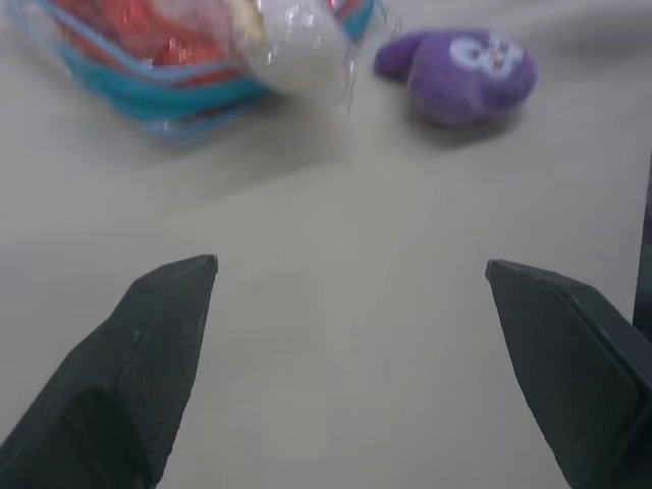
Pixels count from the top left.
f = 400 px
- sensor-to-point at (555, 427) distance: 7.2 centimeters
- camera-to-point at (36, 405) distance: 5.4 centimeters
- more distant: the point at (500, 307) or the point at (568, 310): the point at (500, 307)
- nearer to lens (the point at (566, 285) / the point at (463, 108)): the point at (566, 285)
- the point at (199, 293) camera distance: 8.9 centimeters
